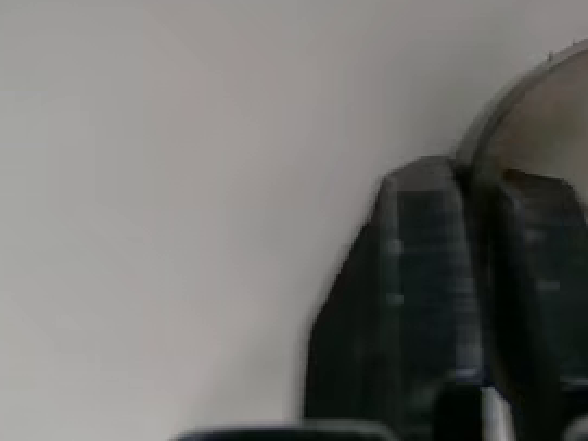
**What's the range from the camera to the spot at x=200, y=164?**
About 119 millimetres.

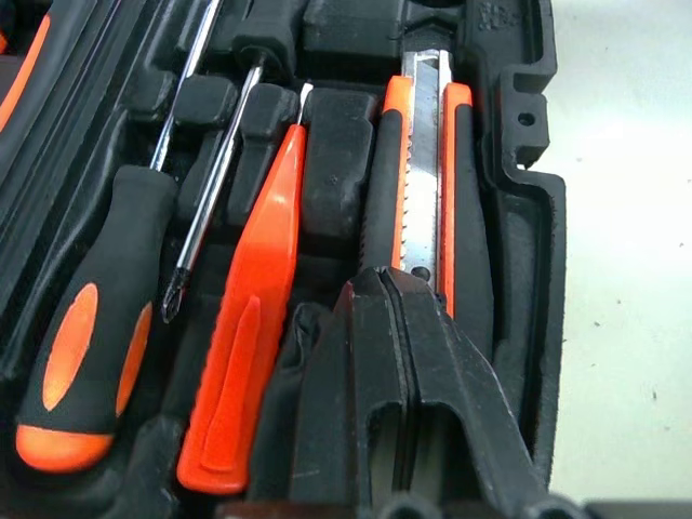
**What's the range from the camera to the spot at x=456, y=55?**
About 147 millimetres.

